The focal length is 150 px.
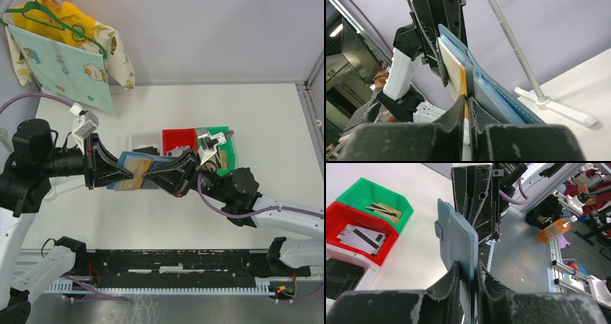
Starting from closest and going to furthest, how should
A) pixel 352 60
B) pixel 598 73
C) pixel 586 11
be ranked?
pixel 598 73
pixel 586 11
pixel 352 60

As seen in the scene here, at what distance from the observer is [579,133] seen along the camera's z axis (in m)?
0.399

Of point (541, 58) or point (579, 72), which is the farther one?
point (541, 58)

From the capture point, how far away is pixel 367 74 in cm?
66.9

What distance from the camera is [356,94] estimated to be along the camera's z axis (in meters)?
4.424

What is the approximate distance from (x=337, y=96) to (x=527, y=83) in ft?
18.052

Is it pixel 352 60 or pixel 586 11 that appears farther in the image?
pixel 352 60

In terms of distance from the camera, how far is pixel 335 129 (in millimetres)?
4103

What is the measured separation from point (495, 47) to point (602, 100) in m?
0.416

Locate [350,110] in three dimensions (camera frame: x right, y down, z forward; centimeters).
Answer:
(-356.9, 89.5, 439.9)

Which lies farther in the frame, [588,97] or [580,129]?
[588,97]

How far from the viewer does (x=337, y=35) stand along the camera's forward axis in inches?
131.80

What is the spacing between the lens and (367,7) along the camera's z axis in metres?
0.623

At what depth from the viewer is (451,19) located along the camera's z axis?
193 mm

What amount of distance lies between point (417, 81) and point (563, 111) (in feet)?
2.096

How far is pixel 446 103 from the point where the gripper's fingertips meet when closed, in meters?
0.659

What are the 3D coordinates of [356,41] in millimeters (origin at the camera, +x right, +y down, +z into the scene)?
(-424, -151, 547)

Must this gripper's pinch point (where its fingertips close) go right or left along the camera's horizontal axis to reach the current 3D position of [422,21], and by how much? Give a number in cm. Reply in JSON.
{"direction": "left", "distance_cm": 5.8}

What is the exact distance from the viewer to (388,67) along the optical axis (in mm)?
686

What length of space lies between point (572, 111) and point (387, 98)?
56.2cm

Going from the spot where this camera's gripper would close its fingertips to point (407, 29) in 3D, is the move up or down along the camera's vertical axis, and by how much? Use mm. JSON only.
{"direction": "up", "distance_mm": 124}

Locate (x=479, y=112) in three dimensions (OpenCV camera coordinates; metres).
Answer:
(0.008, 0.021, 0.095)

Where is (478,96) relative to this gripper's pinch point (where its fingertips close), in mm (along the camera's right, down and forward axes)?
(10, -4, -31)

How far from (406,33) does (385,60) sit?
459 millimetres

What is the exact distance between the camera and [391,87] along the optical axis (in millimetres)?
410

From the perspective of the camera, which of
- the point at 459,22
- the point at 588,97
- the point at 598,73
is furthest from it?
the point at 598,73

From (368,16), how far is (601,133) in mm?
926
